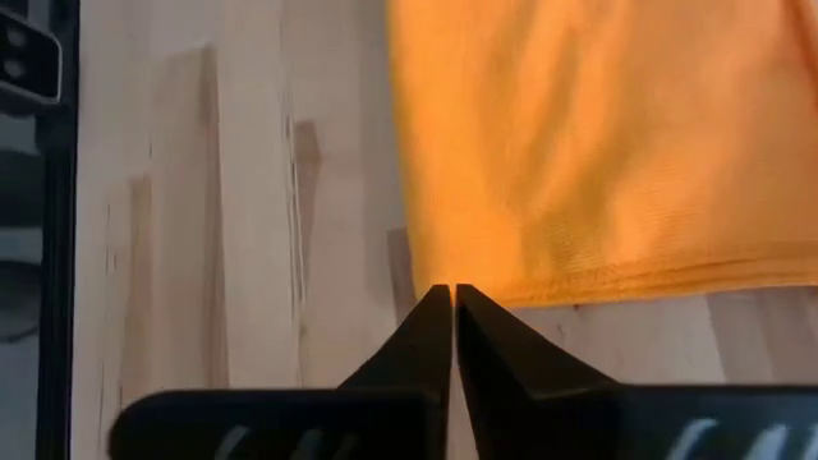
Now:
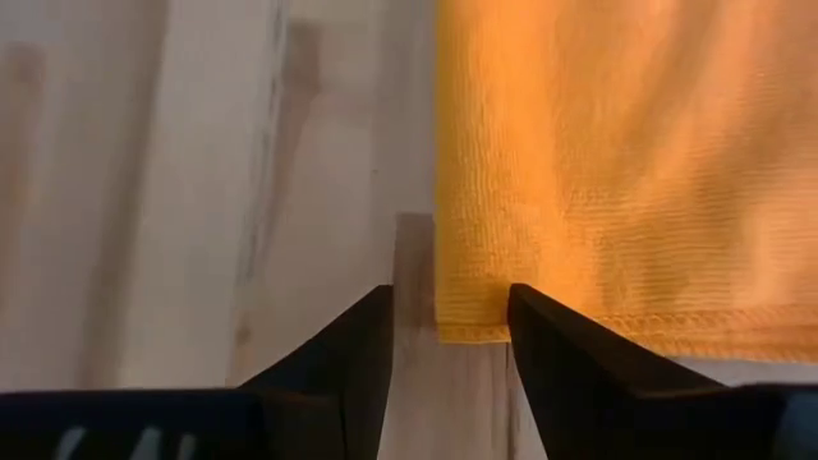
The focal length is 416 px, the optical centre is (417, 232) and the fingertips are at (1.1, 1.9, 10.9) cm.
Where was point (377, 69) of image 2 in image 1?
[359, 138]
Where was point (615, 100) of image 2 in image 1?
[518, 135]
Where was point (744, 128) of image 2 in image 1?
[604, 142]
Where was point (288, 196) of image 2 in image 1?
[314, 233]
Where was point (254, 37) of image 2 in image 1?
[274, 137]
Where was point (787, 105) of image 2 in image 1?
[631, 122]
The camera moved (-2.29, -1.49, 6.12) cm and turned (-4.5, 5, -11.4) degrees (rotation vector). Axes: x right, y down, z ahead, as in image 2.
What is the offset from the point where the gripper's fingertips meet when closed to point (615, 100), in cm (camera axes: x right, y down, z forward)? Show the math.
Same point in image 1: (518, 135)
Lens distortion: small
Without the rotation = (518, 135) rotated by (4.5, -5, 11.4) degrees = (502, 121)
Shift in x = 502 - 615 = -113 px
Pixels from centre = 502 - 417 = 85 px
Depth = (focal length · move right - pixels from centre · move ahead) / shift = (416 · (-2.29) - 85 · 6.12) / (-113) = (-952.64 - 520.2) / (-113) = -1472.84 / (-113) = 13.0 cm
Right of the camera = (x - centre x) · depth / focal length = (615 - 417) · 13.0 / 416 = 6.2 cm
Down from the camera = (y - centre y) · depth / focal length = (100 - 232) · 13.0 / 416 = -4.1 cm
From the fingertips = (right, down, depth) - fingertips = (6.2, -4.1, 13.0) - (1.1, 1.9, 10.9) = (5.1, -6.0, 2.1) cm
Between the fingers? no
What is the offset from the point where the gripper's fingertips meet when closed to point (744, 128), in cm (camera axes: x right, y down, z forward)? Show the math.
Same point in image 1: (604, 142)
Lens distortion: small
Without the rotation = (604, 142) rotated by (4.5, -5, 11.4) degrees = (582, 146)
Shift in x = 582 - 744 = -162 px
Pixels from centre = 582 - 417 = 165 px
Depth = (focal length · move right - pixels from centre · move ahead) / shift = (416 · (-2.29) - 165 · 6.12) / (-162) = (-952.64 - 1009.8) / (-162) = -1962.44 / (-162) = 12.1 cm
Right of the camera = (x - centre x) · depth / focal length = (744 - 417) · 12.1 / 416 = 9.5 cm
Down from the camera = (y - centre y) · depth / focal length = (128 - 232) · 12.1 / 416 = -3.0 cm
From the fingertips = (right, down, depth) - fingertips = (9.5, -3.0, 12.1) - (1.1, 1.9, 10.9) = (8.4, -4.9, 1.2) cm
Between the fingers? no
